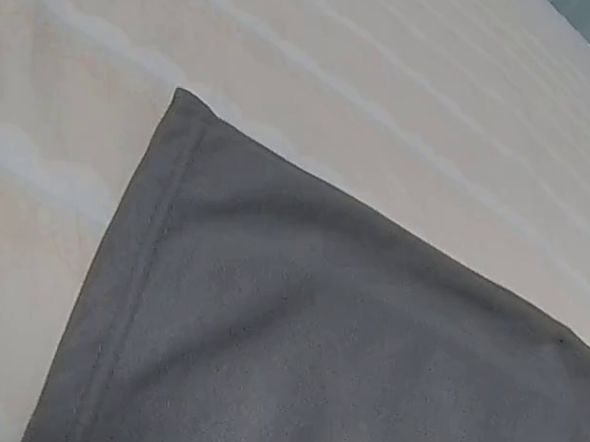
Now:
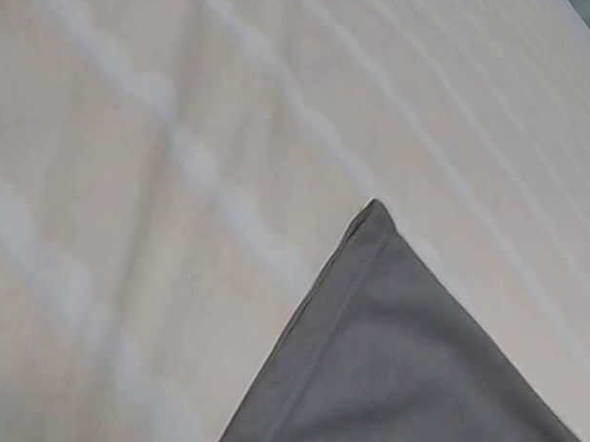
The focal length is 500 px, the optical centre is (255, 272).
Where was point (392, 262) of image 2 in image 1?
[216, 153]
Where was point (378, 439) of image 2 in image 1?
[247, 362]
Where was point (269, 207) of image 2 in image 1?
[42, 133]
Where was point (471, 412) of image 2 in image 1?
[367, 297]
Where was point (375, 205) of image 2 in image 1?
[180, 95]
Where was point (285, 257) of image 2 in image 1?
[73, 182]
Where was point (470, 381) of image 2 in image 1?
[356, 262]
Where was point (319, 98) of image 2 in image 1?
[93, 3]
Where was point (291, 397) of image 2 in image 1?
[112, 343]
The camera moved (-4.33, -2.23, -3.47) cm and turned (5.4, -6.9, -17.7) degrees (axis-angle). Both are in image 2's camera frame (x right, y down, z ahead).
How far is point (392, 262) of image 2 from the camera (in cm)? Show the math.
Same point in image 1: (216, 153)
Lens distortion: small
Corrected for the turn = (216, 153) rotated by (-5.4, 6.9, 17.7) degrees = (306, 204)
Disparity in x = 306 − 392 = -86 px
Pixels from centre = 306 − 255 = 51 px
Depth = (focal length × move right − pixels from centre × move ahead) ÷ disparity = (500 × (-4.33) − 51 × (-3.47)) ÷ (-86) = (-2165 − (-176.97)) ÷ (-86) = -1988.03 ÷ (-86) = 23.1 cm
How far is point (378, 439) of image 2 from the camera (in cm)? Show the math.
Same point in image 1: (247, 362)
Lens distortion: too large to triangulate
Depth by eye ≈ 18.9 cm
